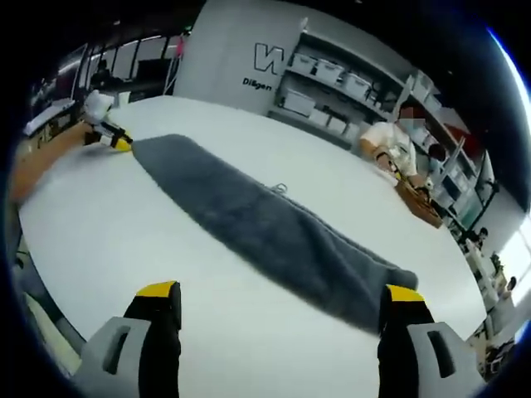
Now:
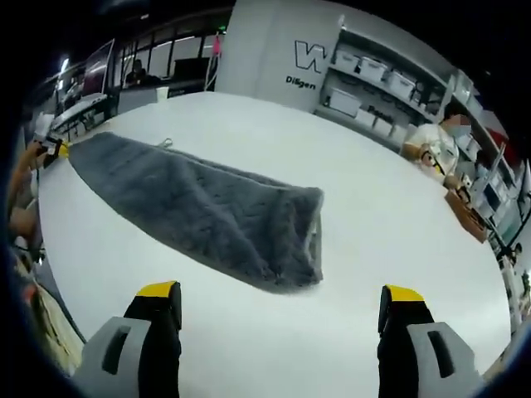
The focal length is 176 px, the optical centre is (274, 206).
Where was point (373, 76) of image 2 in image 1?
[329, 78]
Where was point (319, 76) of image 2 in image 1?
[276, 78]
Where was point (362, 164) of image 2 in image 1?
[303, 160]
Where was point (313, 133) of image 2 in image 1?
[259, 135]
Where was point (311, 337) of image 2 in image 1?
[246, 299]
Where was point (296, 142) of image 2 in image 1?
[241, 143]
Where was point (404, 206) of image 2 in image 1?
[343, 195]
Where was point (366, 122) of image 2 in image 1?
[320, 121]
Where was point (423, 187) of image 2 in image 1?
[370, 179]
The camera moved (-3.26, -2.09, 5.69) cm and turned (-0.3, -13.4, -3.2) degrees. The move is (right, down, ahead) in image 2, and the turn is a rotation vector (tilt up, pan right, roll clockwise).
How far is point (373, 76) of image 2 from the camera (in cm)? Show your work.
Match in image 1: (329, 78)
Lens distortion: too large to triangulate
Depth ≈ 130.1 cm
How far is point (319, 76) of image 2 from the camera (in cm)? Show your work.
Match in image 1: (276, 78)
Lens distortion: too large to triangulate
Depth ≈ 197.0 cm
